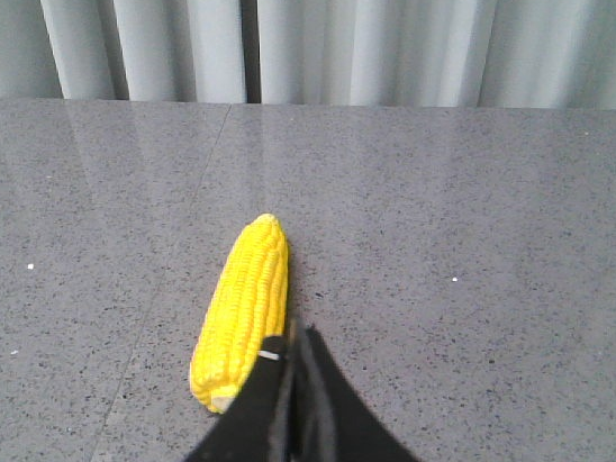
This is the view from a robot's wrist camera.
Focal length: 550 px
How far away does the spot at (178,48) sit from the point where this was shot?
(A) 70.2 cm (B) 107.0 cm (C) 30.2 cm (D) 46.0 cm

(A)

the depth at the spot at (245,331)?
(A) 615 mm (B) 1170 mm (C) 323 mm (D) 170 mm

(C)

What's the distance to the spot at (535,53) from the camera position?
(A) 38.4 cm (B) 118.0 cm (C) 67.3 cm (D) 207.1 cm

(C)

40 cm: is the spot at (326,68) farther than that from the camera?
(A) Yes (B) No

(A)

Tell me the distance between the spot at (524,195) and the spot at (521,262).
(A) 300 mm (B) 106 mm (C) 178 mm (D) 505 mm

(B)

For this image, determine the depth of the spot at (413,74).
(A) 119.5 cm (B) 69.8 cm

(B)

